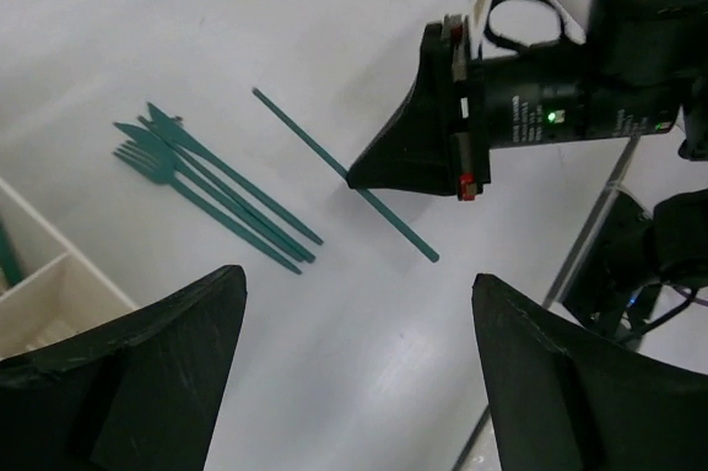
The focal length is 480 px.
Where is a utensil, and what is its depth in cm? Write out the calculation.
Position in the image: (163, 125)
Opposite edges: (149, 115), (317, 243)
Size in the image = sqrt((317 - 149)^2 + (243 - 115)^2) = 211 px
Actual size: about 17.8 cm
Depth = focal length * actual size / size in the image = 480 * 17.8 / 211 = 40.5 cm
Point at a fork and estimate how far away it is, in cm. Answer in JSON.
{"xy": [147, 166], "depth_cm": 38.5}
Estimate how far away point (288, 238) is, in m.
0.418
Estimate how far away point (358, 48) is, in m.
0.516
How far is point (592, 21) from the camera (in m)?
0.230
